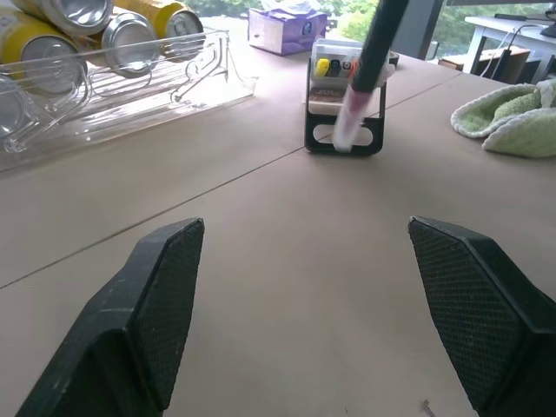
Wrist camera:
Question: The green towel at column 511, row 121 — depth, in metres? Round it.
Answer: 0.36m

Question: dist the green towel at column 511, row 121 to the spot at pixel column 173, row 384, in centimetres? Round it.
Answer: 41cm

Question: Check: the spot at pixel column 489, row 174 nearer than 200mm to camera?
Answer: No

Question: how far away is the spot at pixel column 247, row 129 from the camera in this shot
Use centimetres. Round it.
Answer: 37cm

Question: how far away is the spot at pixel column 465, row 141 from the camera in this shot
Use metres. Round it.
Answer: 0.38m

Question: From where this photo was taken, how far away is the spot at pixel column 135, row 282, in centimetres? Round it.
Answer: 6cm

